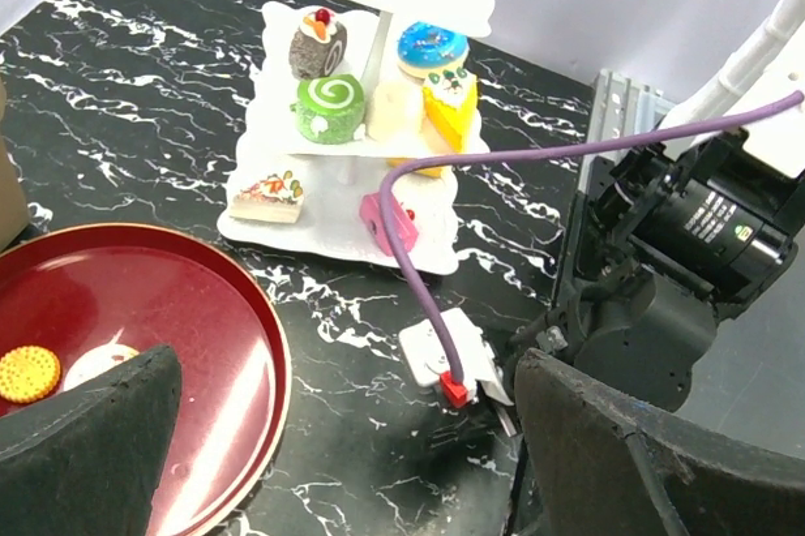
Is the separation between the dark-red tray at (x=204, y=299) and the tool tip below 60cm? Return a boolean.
true

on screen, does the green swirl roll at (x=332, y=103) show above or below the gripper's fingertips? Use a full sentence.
The green swirl roll at (x=332, y=103) appears above the gripper's fingertips in the photo.

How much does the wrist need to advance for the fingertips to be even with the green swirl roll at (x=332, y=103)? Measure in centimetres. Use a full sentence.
For the fingertips to be even with the green swirl roll at (x=332, y=103), the arm must advance 33.3cm.

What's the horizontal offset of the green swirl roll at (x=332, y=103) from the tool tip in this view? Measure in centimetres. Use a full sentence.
Relative to the jaws, the side-to-side position of the green swirl roll at (x=332, y=103) is 1.7cm left.

